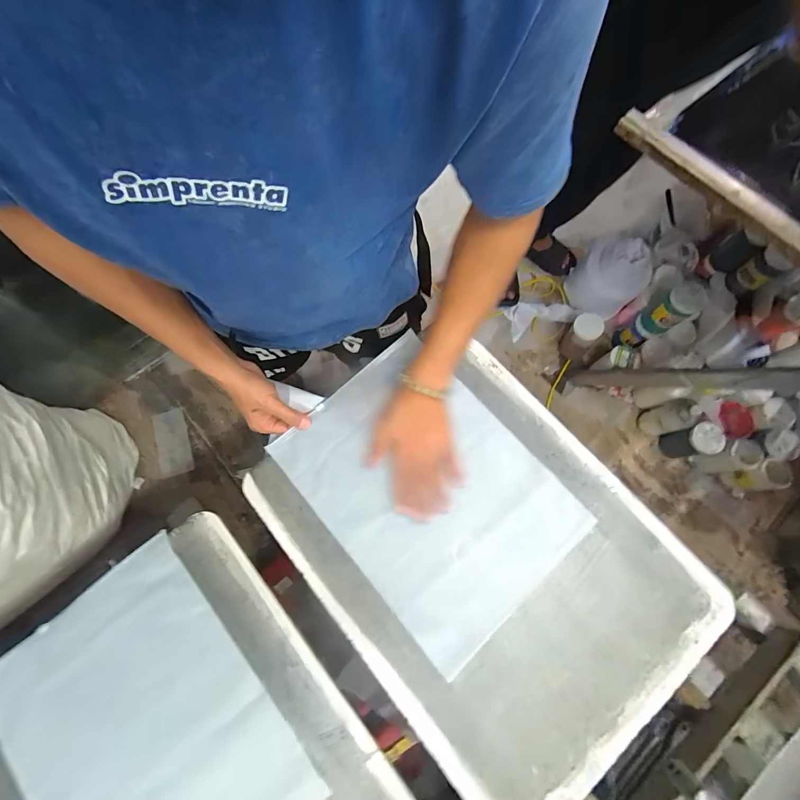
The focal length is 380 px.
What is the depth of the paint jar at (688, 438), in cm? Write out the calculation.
Endpoints: (657, 443), (726, 436)
True size: about 22.0 cm
Size in the image = sqrt((726 - 657)^2 + (443 - 436)^2) = 69 px
Depth = focal length * true size / size in the image = 380 * 22.0 / 69 = 121.2 cm
